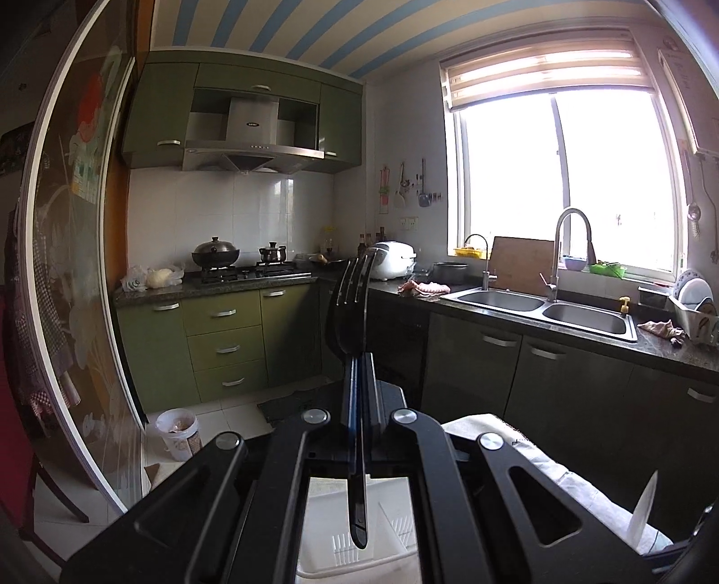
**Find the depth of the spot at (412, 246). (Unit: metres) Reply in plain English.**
The camera is separated from the spot at (412, 246) by 1.81 metres.

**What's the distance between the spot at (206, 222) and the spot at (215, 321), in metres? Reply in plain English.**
A string stretched from the spot at (206, 222) to the spot at (215, 321) would measure 0.81 metres.

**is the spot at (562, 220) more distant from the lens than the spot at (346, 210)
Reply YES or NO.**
NO.

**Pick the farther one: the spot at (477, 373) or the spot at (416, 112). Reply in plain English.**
Between the spot at (477, 373) and the spot at (416, 112), the object deeper in the scene is the spot at (416, 112).

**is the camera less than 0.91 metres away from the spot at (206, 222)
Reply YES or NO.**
NO.

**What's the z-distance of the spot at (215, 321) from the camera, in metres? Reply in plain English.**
In camera coordinates, the spot at (215, 321) has a depth of 1.41 metres.

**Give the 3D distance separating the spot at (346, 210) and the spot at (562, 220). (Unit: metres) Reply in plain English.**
The real-world distance between the spot at (346, 210) and the spot at (562, 220) is approximately 1.68 metres.

